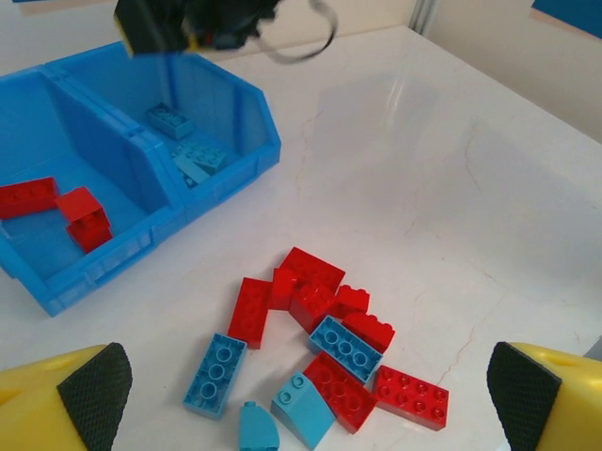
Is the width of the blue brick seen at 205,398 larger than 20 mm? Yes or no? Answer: Yes.
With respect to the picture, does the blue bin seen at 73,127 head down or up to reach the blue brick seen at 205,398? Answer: Down.
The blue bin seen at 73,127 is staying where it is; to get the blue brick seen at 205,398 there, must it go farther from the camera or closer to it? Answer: Farther.
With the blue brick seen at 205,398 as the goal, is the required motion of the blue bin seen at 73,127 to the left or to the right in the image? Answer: Right.
